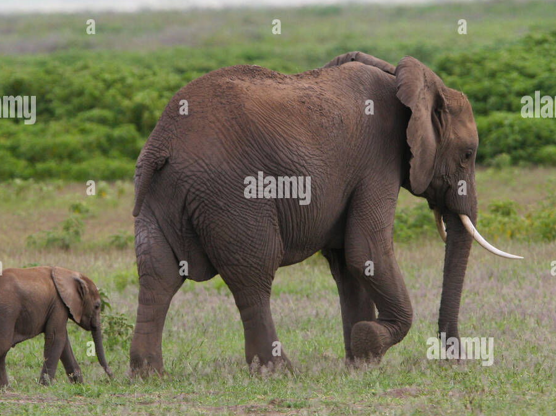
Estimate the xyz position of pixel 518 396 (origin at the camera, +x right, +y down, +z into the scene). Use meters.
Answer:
(1.74, 1.36, 8.23)

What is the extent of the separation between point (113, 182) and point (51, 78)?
6201mm

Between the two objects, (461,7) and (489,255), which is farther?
(461,7)

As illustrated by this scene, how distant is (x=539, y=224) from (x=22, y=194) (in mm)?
10736

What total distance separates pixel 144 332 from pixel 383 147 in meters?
2.59

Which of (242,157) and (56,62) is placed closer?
(242,157)

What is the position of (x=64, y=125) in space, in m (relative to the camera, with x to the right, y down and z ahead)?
(-5.07, -1.94, 27.08)

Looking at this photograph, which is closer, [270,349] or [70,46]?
[270,349]

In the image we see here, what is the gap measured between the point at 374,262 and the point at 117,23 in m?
56.1

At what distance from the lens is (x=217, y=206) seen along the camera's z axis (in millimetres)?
9141

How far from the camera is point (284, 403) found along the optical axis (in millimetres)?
8270

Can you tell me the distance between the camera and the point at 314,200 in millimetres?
9478

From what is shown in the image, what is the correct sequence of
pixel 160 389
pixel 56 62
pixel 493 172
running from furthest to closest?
pixel 56 62 → pixel 493 172 → pixel 160 389

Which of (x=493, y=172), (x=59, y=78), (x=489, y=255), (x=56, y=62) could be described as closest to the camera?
(x=489, y=255)

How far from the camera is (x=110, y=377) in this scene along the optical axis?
382 inches

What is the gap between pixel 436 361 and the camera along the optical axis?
32.9 feet

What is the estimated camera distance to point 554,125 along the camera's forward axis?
2457 cm

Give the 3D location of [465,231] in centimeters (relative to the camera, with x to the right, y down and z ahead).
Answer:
(177, 22, 1075)

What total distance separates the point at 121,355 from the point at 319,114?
136 inches

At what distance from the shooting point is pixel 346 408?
799 centimetres

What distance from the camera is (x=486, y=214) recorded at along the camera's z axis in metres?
17.8

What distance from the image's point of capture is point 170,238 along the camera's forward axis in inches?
367

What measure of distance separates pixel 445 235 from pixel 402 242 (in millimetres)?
6188
